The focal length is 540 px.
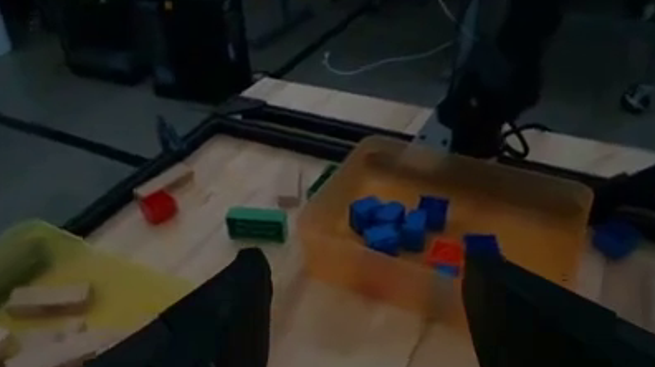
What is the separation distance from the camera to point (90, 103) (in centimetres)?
276.2

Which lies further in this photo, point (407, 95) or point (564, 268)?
point (407, 95)

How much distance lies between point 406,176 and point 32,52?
3452 mm

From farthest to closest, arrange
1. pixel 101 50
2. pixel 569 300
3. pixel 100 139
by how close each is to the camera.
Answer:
pixel 101 50 > pixel 100 139 > pixel 569 300

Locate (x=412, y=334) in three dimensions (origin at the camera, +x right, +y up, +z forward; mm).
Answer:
(77, -137, 484)

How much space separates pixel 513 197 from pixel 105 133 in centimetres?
230.6

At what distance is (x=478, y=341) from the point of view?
3.86 inches

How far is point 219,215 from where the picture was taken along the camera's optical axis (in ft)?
2.075

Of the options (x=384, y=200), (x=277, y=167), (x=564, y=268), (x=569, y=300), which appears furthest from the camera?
(x=277, y=167)

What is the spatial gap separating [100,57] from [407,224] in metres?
2.849

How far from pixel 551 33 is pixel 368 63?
2.505 m

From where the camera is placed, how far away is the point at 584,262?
0.548 metres

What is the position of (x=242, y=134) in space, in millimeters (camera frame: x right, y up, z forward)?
(-123, 70, 771)

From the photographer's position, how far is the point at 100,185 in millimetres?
2155

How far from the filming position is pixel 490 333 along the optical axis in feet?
0.305

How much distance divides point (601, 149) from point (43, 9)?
3.826m

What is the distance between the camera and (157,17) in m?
2.509

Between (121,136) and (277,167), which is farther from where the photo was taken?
(121,136)

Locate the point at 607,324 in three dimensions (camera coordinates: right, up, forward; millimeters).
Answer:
(38, -19, 73)

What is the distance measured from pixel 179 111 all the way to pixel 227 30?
0.484 m

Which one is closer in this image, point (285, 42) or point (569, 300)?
point (569, 300)

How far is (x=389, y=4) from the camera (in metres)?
3.724

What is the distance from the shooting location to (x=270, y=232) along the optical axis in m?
0.584
